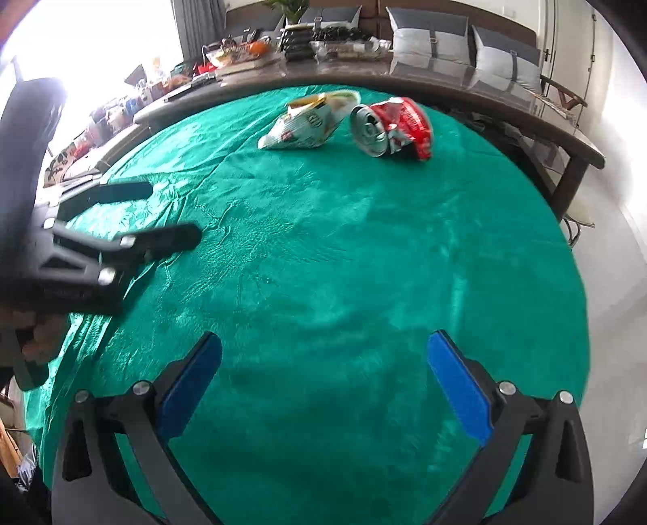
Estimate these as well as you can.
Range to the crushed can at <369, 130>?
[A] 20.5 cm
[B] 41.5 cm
A
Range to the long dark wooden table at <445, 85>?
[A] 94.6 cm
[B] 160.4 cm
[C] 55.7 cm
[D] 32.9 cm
D
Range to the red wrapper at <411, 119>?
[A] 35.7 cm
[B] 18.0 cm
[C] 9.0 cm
B
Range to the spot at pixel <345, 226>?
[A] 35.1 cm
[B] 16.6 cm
B
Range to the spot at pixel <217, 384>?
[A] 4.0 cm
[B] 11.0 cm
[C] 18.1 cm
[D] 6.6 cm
B
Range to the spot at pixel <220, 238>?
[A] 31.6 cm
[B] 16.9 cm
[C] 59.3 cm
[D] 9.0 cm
B
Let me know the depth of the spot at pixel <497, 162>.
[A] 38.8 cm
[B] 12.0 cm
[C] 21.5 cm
C
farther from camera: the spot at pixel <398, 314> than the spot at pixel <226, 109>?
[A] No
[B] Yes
A
